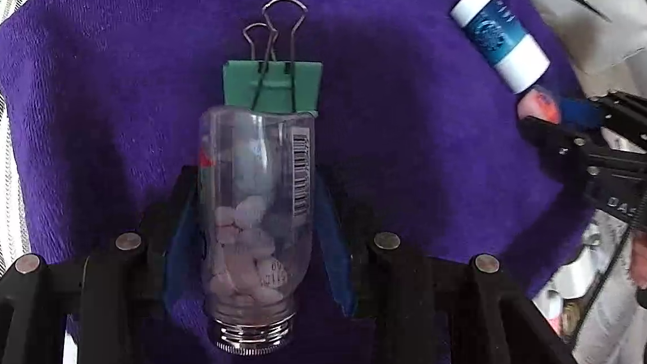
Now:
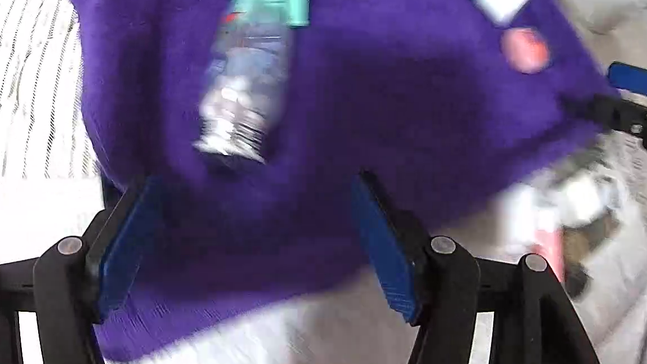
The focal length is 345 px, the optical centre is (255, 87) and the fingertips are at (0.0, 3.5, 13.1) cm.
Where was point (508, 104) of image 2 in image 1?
[518, 182]
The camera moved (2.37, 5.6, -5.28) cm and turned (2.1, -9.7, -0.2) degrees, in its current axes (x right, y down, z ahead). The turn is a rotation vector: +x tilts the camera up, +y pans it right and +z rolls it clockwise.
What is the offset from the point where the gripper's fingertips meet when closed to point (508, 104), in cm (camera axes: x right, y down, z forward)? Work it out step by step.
In image 1: (518, 182)
Lens distortion: too large to triangulate
Depth ~ 18.3 cm
Right of the camera ~ 16.7 cm
Down from the camera ~ 1.1 cm
Offset = (right, down, depth) - fingertips = (16.7, 1.1, 18.3) - (0.0, 3.5, 13.1) = (16.7, -2.4, 5.2) cm
Is that point where the fingertips would close? no
